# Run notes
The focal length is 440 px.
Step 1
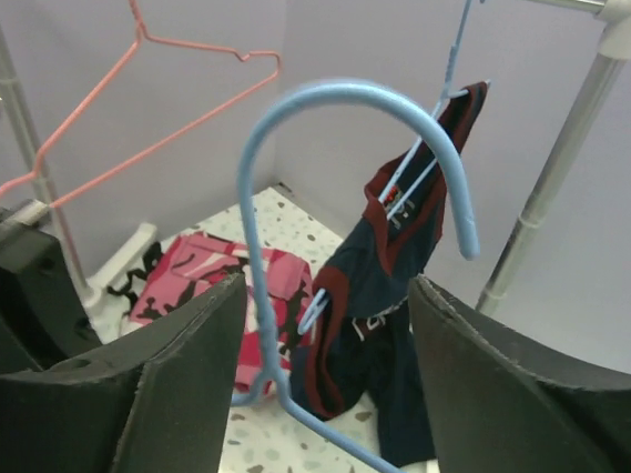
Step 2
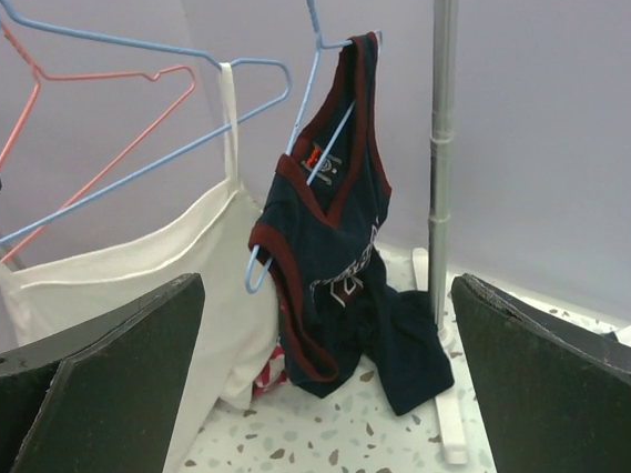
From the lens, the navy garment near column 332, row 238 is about 0.467 m away.
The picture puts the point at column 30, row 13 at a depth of 0.597 m.
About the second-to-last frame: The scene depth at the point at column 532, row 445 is 0.060 m.
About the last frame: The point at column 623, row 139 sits 0.524 m from the camera.
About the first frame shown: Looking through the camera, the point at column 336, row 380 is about 0.591 m away.
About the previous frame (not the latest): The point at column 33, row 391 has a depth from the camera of 0.045 m.
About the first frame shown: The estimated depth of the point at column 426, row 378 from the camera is 0.118 m.
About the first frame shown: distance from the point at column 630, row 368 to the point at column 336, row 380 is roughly 0.424 m
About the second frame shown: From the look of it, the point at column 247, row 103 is 0.852 m from the camera.
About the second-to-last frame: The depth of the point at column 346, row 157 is 0.832 m.
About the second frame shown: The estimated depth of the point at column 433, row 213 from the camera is 0.500 m.
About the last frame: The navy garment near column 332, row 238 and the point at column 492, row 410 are 0.358 m apart.
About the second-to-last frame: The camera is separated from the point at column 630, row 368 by 0.607 m.
